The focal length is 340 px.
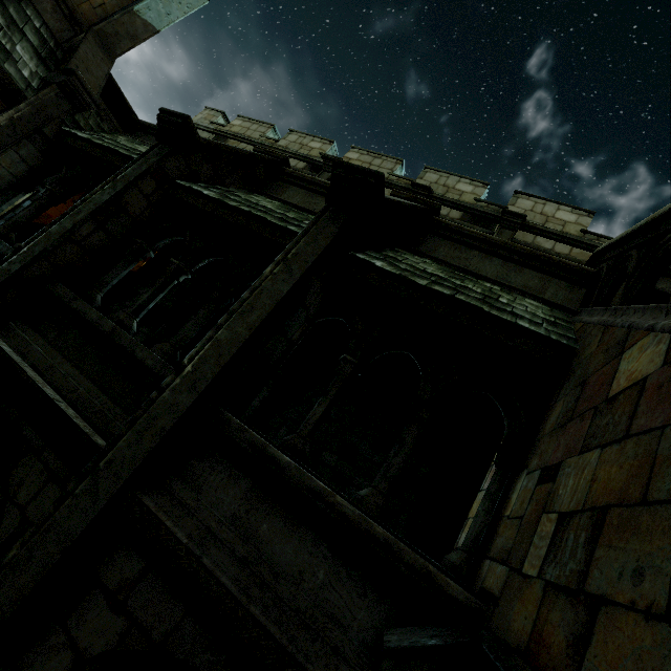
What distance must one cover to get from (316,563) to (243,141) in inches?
591

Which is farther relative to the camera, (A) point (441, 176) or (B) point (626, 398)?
(A) point (441, 176)

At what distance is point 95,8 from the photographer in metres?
7.66

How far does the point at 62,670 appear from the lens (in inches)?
98.0

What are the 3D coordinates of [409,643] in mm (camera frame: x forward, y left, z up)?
(2068, -456, -1897)

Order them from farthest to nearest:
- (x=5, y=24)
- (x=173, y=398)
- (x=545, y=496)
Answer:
1. (x=5, y=24)
2. (x=173, y=398)
3. (x=545, y=496)

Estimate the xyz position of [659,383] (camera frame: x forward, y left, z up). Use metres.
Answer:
(1.65, -1.60, -0.23)

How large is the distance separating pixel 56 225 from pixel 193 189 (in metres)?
2.14

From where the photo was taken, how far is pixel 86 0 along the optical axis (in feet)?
24.5

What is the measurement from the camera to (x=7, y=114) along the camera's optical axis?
6.18 metres

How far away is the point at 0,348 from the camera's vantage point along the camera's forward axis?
396 cm

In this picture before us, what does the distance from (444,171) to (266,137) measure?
23.9 ft

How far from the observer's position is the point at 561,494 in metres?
2.06

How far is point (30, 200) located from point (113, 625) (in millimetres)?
14722

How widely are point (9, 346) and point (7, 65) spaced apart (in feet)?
18.3

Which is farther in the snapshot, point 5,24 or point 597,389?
point 5,24

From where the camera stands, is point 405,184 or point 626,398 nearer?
point 626,398

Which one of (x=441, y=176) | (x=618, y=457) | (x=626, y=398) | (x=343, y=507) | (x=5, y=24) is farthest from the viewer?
(x=441, y=176)

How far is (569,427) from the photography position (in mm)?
2494

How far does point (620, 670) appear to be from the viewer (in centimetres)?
104

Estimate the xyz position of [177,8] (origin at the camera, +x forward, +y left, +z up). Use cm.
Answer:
(873, 411, 850)

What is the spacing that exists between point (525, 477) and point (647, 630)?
1.99 m

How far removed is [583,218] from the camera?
9.45 m
